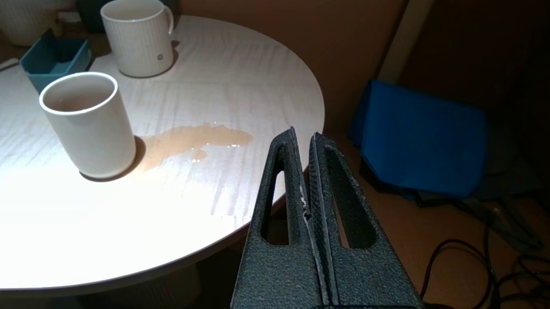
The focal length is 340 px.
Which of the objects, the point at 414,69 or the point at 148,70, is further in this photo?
the point at 414,69

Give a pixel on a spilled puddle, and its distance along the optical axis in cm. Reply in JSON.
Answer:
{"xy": [194, 140], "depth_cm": 43.9}

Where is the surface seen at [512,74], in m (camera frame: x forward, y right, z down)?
(0.761, 0.548, -0.186)

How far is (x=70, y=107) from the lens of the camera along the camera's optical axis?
14.54 inches

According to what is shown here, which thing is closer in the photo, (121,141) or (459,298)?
(121,141)

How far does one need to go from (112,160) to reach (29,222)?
0.328 ft

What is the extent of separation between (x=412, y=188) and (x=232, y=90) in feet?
1.46

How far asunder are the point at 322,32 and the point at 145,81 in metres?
0.43

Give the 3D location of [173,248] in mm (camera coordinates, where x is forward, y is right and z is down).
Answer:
(325, -98, 91)

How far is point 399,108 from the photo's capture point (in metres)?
0.76

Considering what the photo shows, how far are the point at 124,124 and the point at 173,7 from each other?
15.66 inches

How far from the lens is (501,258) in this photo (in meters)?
0.64

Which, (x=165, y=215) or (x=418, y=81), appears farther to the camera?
(x=418, y=81)

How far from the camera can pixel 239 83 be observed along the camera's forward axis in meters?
0.54

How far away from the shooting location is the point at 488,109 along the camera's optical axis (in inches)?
32.80

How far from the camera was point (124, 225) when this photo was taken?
1.126 ft

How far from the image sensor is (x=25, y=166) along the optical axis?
39.8 cm

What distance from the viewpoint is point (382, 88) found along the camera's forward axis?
77.4cm
